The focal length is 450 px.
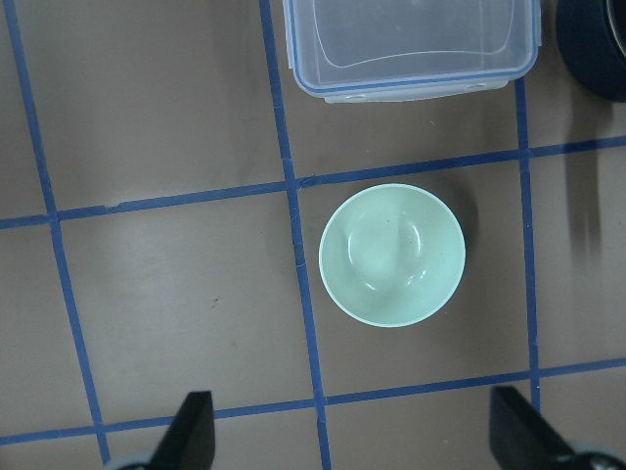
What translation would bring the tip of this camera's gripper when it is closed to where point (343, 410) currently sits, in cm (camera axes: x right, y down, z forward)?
(2.0, 13.6, 34.2)

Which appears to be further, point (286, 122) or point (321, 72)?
point (286, 122)

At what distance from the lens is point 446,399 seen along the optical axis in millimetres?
501

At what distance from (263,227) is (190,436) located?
35.4 centimetres

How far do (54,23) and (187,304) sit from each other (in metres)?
0.303

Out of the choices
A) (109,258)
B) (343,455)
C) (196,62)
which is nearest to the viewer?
(196,62)

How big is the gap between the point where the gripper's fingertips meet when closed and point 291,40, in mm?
298

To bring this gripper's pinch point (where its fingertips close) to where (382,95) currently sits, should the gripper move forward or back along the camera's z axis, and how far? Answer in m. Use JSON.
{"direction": "forward", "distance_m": 0.232}

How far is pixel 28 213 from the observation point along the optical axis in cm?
46.3

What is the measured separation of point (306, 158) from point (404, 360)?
9.47 inches

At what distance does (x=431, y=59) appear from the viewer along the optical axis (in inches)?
14.81

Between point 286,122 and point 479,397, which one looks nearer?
point 286,122

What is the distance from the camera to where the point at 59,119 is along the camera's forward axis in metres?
0.448

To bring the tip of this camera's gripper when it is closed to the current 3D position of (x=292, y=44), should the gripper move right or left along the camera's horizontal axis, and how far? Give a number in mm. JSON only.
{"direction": "left", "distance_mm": 30}

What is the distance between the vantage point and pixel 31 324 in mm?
483

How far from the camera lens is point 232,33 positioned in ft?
1.432

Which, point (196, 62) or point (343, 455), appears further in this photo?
point (343, 455)

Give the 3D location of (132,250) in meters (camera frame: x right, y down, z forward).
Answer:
(-0.188, 0.016, 0.470)

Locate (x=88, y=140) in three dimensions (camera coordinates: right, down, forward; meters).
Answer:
(-0.225, -0.094, 0.452)

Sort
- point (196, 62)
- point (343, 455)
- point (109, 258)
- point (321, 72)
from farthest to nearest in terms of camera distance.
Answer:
point (343, 455)
point (109, 258)
point (196, 62)
point (321, 72)

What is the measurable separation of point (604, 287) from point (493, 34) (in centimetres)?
29.3

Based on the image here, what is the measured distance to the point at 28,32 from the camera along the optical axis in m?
0.435

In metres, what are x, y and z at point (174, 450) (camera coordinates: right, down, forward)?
(-0.034, 0.053, 0.111)

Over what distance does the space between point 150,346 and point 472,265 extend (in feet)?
1.157

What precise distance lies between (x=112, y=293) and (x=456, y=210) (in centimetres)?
36.7

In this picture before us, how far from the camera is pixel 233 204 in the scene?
1.519 ft

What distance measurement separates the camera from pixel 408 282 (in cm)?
46.1
